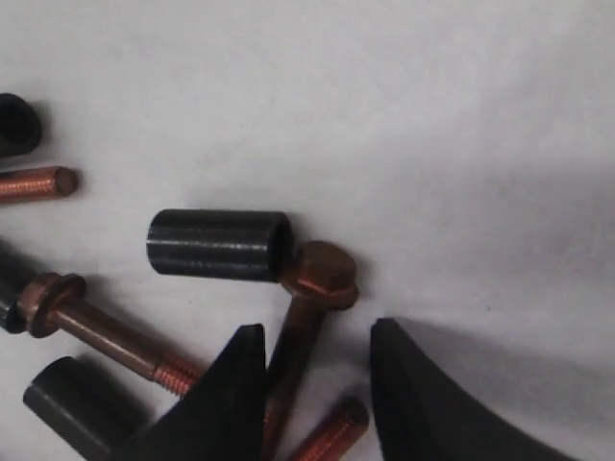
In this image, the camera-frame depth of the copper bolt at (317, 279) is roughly 0.110 m.
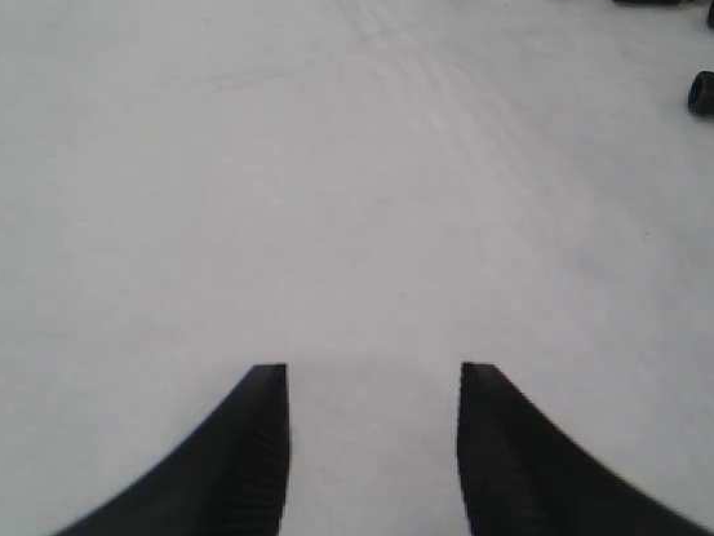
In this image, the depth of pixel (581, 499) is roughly 0.074 m.
